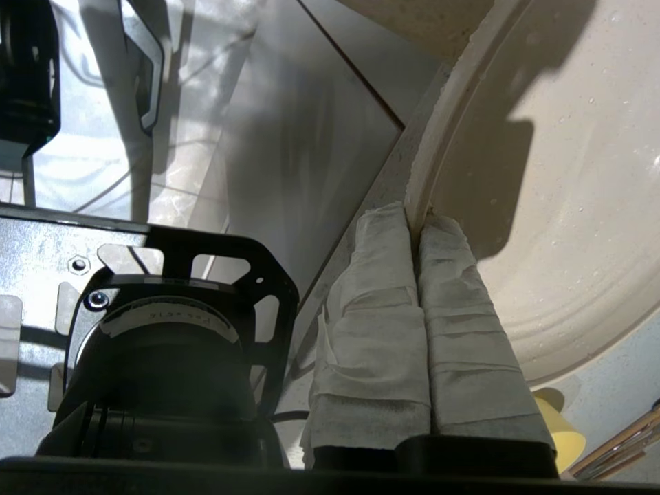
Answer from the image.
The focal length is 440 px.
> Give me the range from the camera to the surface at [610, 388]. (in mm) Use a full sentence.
The surface at [610, 388] is at a depth of 420 mm.
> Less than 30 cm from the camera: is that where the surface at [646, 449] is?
no
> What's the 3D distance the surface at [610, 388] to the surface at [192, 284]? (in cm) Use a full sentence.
The actual distance between the surface at [610, 388] and the surface at [192, 284] is close to 41.2 cm.
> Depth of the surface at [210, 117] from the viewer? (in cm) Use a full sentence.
Along the camera's viewing axis, the surface at [210, 117] is 89.7 cm out.
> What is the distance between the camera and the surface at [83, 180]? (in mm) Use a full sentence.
From where the picture was taken, the surface at [83, 180] is about 728 mm away.
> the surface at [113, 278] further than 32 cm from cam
no
